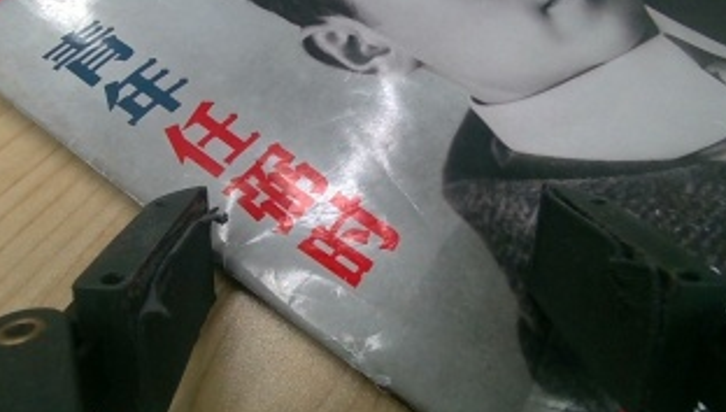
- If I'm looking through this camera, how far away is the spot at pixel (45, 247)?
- 10.3 cm
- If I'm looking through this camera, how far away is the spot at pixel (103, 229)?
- 10.6 cm
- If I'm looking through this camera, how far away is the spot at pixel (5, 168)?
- 10.9 cm
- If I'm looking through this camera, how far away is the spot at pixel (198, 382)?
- 9.5 cm
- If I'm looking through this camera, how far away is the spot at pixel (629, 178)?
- 12.1 cm
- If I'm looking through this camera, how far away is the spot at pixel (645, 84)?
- 13.4 cm
